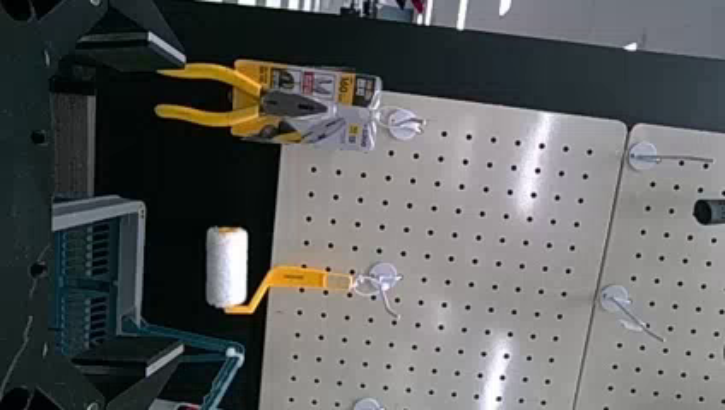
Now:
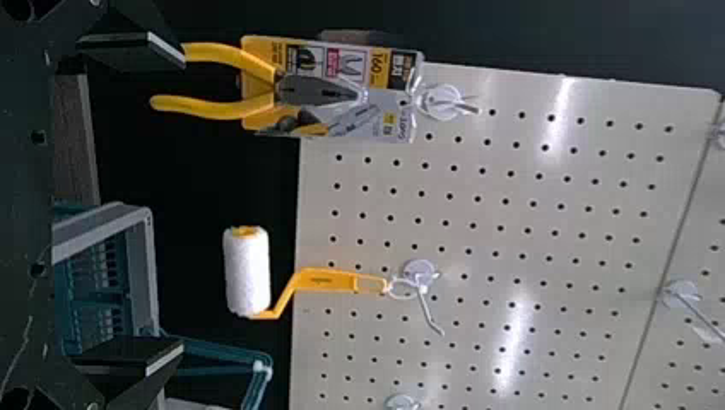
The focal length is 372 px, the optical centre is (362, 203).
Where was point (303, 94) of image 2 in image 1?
[283, 107]
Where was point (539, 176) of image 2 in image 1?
[486, 190]
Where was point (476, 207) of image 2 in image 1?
[433, 216]
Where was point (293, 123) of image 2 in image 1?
[274, 131]
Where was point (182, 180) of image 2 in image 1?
[172, 188]
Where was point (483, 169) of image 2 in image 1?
[438, 183]
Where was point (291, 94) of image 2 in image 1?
[273, 107]
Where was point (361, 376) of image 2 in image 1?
[330, 377]
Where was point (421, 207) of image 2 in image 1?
[385, 215]
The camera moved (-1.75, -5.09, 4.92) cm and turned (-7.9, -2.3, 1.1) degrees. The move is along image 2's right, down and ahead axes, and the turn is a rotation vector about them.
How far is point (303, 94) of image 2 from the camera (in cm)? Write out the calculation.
In image 1: (283, 107)
Lens distortion: small
Without the rotation = (283, 107) rotated by (7.9, 2.3, -1.1) degrees = (293, 52)
Shift in y = 52 − 94 = -42 px
Pixels from centre = 52 − 203 = -151 px
Depth = (focal length × move down − pixels from centre × move ahead) ÷ shift = (372 × (-5.09) − (-151) × 4.92) ÷ (-42) = (-1893.48 − (-742.92)) ÷ (-42) = -1150.56 ÷ (-42) = 27.4 cm
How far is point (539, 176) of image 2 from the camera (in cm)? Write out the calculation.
In image 1: (486, 190)
Lens distortion: small
Without the rotation = (486, 190) rotated by (7.9, 2.3, -1.1) degrees = (504, 135)
Shift in y = 135 − 176 = -41 px
Pixels from centre = 135 − 203 = -68 px
Depth = (focal length × move down − pixels from centre × move ahead) ÷ shift = (372 × (-5.09) − (-68) × 4.92) ÷ (-41) = (-1893.48 − (-334.56)) ÷ (-41) = -1558.92 ÷ (-41) = 38.0 cm
